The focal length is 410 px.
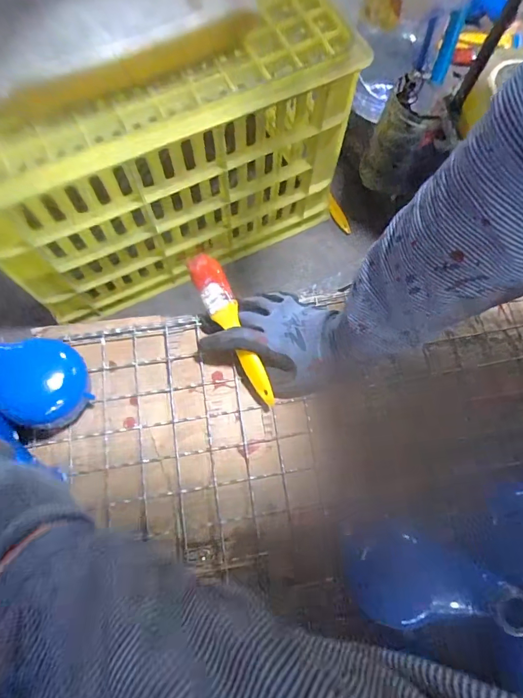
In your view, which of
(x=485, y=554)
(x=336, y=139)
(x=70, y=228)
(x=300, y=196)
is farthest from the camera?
(x=300, y=196)

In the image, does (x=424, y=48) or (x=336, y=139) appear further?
(x=424, y=48)

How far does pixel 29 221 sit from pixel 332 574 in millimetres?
473

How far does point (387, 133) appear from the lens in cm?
55.5

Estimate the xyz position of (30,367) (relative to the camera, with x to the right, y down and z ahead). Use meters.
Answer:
(-0.216, 0.017, 0.380)

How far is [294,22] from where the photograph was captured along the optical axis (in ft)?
1.51

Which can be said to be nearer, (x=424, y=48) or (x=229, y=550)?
(x=229, y=550)

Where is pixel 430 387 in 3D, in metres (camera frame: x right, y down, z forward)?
(0.183, 0.041, 0.441)

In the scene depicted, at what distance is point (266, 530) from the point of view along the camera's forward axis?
0.40 metres

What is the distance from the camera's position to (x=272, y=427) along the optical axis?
432 mm

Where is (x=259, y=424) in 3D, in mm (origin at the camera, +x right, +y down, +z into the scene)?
(-2, 81, 434)

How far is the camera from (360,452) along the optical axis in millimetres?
427

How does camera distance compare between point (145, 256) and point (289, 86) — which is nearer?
point (289, 86)

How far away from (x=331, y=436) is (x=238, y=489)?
0.11m

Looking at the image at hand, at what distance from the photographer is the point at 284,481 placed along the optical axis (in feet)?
1.36

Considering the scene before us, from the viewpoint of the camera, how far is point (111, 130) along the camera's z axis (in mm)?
418

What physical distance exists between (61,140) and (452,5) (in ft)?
2.00

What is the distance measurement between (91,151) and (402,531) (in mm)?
483

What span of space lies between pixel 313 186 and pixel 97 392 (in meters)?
0.43

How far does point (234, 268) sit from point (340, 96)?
306 mm

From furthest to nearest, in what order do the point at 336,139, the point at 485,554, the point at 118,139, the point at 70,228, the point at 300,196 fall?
the point at 300,196 → the point at 336,139 → the point at 70,228 → the point at 118,139 → the point at 485,554

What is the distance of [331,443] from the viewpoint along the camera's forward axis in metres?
0.43

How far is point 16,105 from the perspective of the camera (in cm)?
40.2
